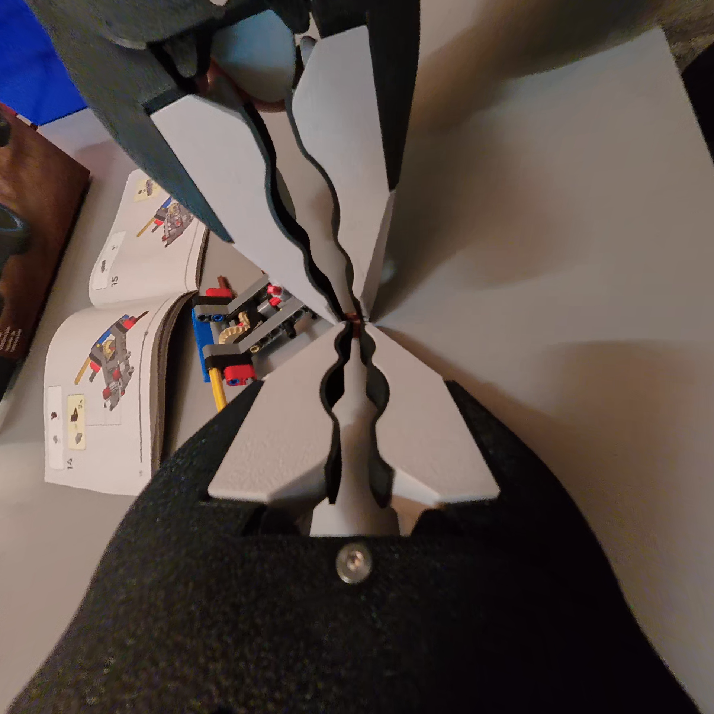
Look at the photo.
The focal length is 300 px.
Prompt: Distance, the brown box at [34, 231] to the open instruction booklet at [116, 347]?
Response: 0.170 m.

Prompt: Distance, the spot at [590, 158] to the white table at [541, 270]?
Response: 0.065 m.

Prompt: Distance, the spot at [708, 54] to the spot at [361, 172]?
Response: 0.211 m.

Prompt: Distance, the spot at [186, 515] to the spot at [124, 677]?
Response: 0.024 m.

